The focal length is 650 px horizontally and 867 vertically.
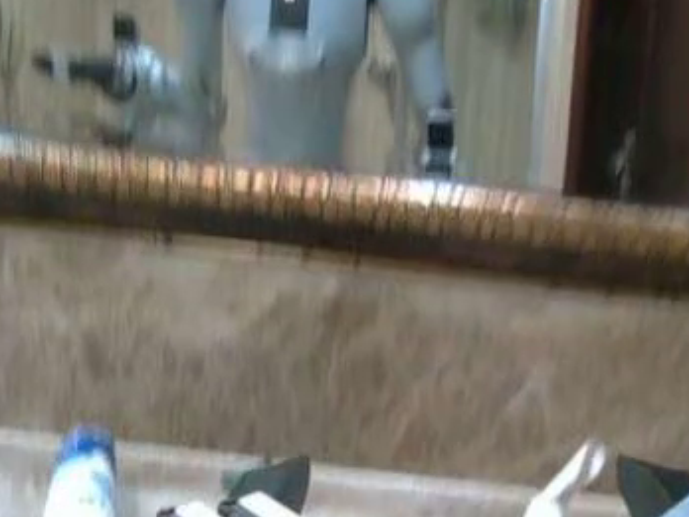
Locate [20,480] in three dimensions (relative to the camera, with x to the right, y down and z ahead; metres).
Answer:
(-0.230, 0.119, 0.496)

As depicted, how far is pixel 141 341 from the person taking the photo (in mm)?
532

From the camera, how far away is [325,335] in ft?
1.678

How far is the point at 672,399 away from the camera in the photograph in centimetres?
48.0

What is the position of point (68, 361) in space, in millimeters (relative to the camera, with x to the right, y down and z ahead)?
(-215, 61, 542)

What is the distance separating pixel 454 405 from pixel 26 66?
1.243 ft

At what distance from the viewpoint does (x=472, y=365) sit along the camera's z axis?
0.498m

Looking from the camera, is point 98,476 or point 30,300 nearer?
point 98,476

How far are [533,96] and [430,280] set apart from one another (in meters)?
0.132

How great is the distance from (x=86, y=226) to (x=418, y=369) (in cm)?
27.0

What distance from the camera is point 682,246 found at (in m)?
0.455

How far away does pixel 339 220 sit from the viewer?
49.2 cm

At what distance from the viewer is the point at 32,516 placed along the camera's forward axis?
457mm

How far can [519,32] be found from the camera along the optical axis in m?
0.482

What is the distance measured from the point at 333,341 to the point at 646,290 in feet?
0.806

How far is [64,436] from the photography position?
1.798 feet

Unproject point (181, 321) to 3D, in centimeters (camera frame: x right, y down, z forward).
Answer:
(-12.5, 3.7, 52.6)

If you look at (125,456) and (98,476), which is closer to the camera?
(98,476)

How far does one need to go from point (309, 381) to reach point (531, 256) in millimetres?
188

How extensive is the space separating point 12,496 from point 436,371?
0.306 metres
